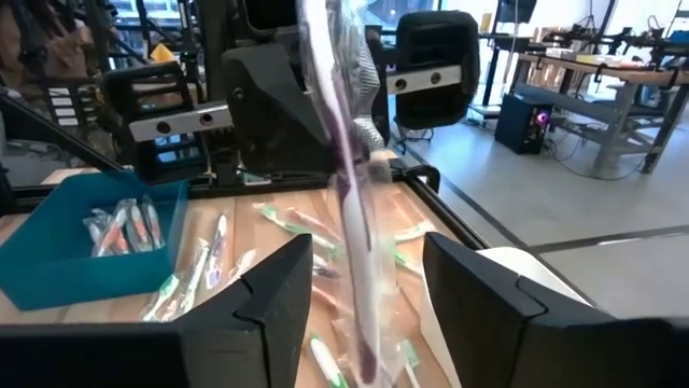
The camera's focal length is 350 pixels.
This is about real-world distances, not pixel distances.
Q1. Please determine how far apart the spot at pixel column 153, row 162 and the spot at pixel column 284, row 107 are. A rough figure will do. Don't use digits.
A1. Nine centimetres

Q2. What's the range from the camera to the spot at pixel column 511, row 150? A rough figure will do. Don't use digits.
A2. Three hundred thirty-two centimetres

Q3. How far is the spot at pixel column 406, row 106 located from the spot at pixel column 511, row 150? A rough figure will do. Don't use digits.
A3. Three hundred fifty centimetres

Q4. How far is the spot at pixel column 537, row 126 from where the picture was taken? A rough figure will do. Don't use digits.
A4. Three hundred twelve centimetres

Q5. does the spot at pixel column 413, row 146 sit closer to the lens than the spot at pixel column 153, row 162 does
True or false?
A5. False

